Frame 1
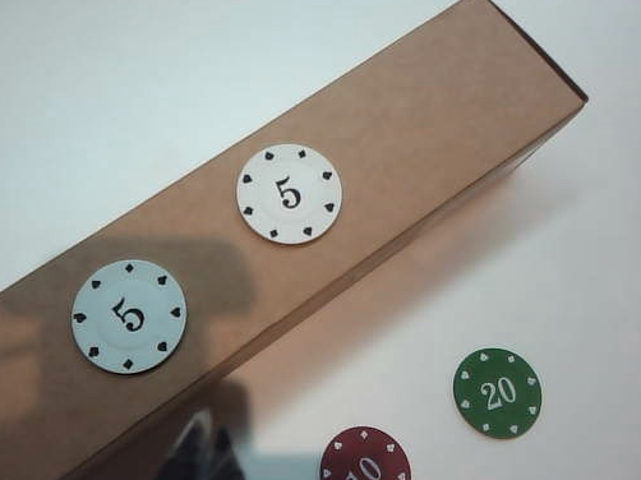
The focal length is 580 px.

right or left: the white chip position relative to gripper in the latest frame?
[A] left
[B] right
A
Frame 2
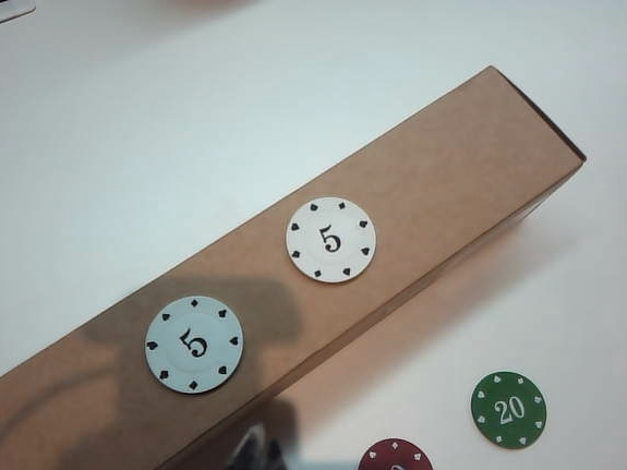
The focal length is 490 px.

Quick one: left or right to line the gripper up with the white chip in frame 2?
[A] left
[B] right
A
